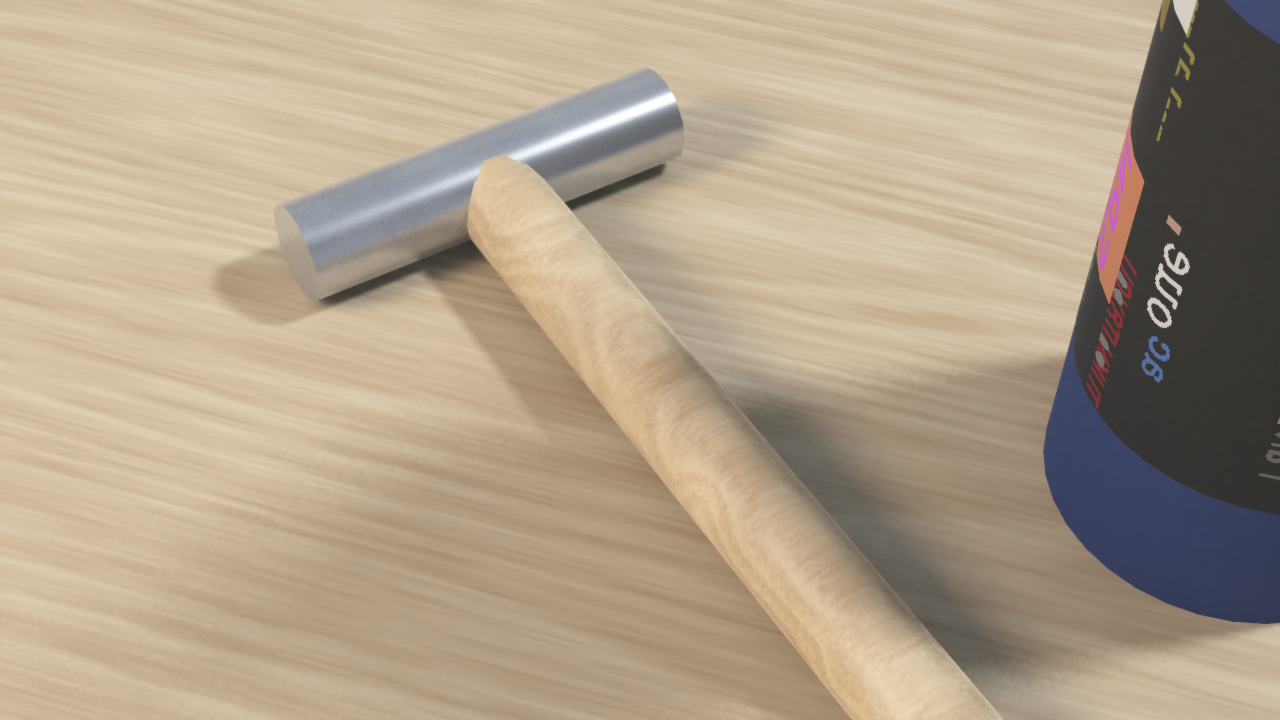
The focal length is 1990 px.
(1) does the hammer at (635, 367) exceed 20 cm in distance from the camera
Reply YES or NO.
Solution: YES
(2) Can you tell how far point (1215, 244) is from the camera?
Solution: Roughly 39.0 cm
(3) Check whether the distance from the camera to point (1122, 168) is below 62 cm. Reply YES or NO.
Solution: YES
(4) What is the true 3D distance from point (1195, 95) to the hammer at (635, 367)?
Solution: Roughly 15.3 cm
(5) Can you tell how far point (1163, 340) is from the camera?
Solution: Roughly 41.5 cm
